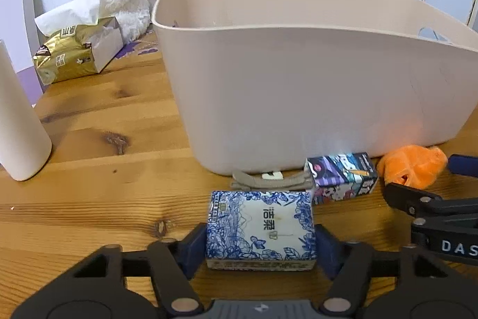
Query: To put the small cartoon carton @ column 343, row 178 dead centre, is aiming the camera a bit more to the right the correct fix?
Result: yes
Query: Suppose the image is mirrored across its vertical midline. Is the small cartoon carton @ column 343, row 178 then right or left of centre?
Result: left
